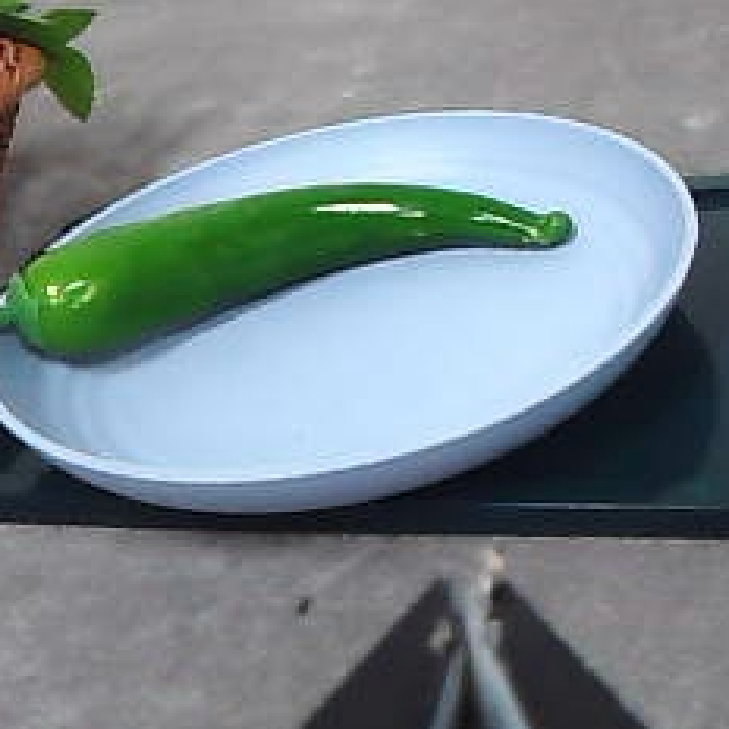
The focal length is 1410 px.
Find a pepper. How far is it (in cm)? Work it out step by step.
Pixel: (111, 287)
Edge pixels: (245, 197), (268, 295)
Apparent size = sqrt((268 - 245)^2 + (295 - 197)^2) = 101 px
Actual size ≈ 3.0 cm
Distance from the camera = focal length * actual size / apparent size = 1410 * 3.0 / 101 = 41.9 cm
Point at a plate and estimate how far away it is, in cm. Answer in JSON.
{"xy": [369, 381], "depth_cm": 38.3}
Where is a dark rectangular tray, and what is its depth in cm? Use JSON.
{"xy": [718, 441], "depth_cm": 33.5}
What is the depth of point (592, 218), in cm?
42.6
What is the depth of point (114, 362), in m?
0.407
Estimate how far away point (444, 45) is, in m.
0.597
